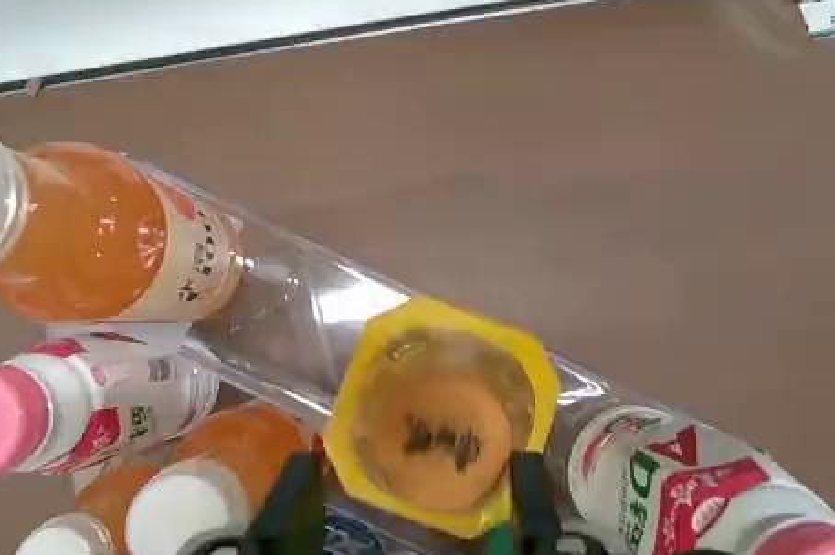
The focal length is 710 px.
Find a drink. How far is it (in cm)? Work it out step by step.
Pixel: (79, 238)
Opposite edges: (36, 317), (65, 143)
Span in the image = √((65 - 36)² + (317 - 143)²) = 176 px
True span ≈ 6.0 cm
Depth = focal length · true span / span in the image = 710 · 6.0 / 176 = 24.2 cm
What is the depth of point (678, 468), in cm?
24.2
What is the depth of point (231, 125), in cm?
57.4
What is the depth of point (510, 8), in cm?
60.1
